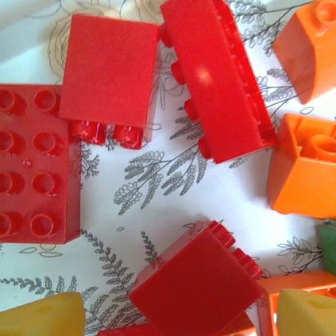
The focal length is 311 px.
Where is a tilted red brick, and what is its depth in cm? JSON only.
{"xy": [196, 287], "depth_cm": 10.8}
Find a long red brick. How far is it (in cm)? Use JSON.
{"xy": [29, 163], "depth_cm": 12.0}
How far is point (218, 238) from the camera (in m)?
0.112
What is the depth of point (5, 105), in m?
0.120
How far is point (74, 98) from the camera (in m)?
0.110
